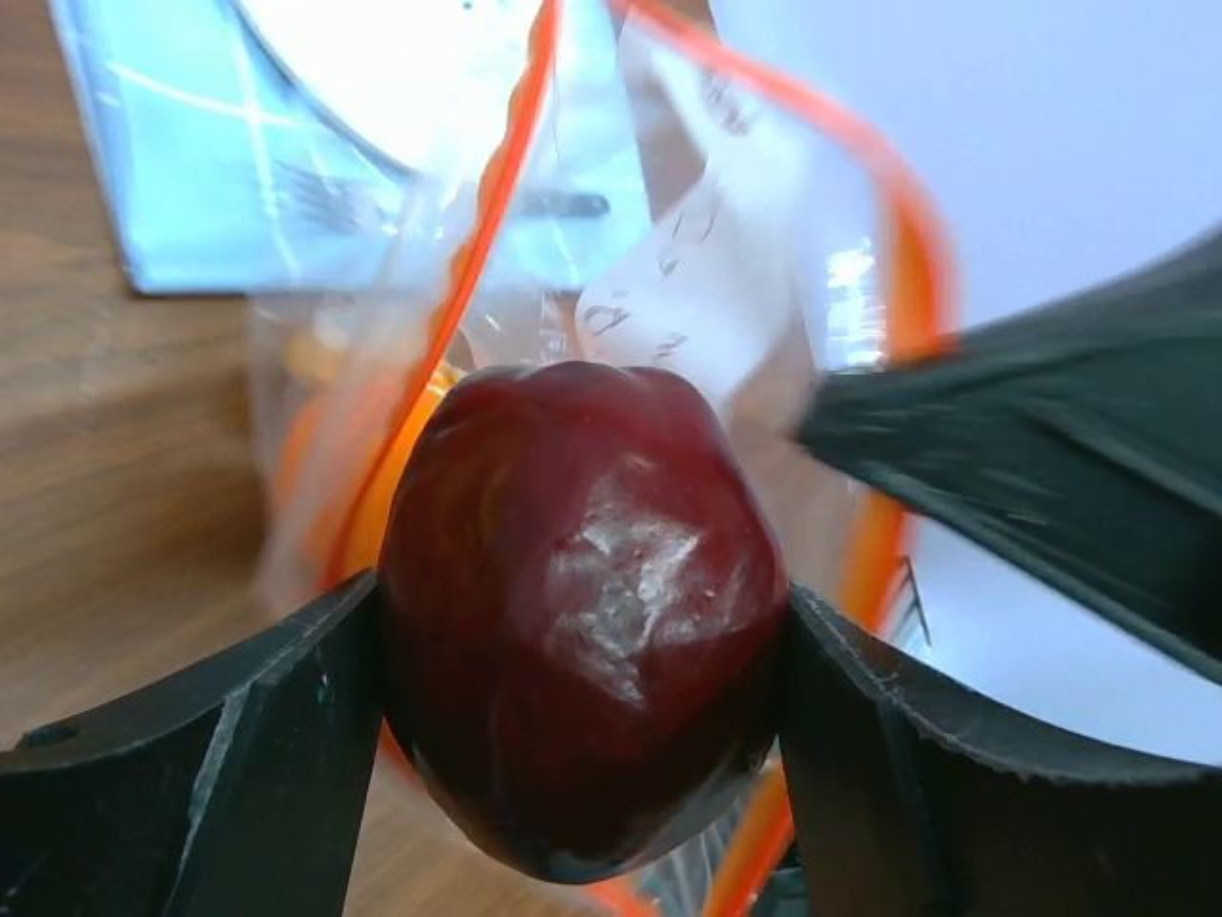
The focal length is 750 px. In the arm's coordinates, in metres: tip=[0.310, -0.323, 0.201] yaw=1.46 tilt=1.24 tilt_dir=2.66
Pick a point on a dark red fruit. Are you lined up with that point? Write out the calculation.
Dark red fruit: at (583, 633)
Where the gripper would land, going straight down: (582, 587)
Offset right in the picture ≈ -0.029 m
Offset up in the picture ≈ -0.010 m
Picture right, in the arm's axes = (cos(yaw), sin(yaw)) = (cos(1.46), sin(1.46)) = (0.111, 0.994)
Picture up, in the arm's axes = (-sin(yaw), cos(yaw)) = (-0.994, 0.111)
Move = offset right × picture right + offset up × picture up = -0.029 × (0.111, 0.994) + (-0.010) × (-0.994, 0.111) = (0.007, -0.030) m
Goal = tip + move = (0.310, -0.323) + (0.007, -0.030) = (0.317, -0.353) m
Length of the move = √(0.007² + (-0.030)²) = 0.031 m
Lined up (within 0.02 m)? 0.031 ≥ 0.02, so no
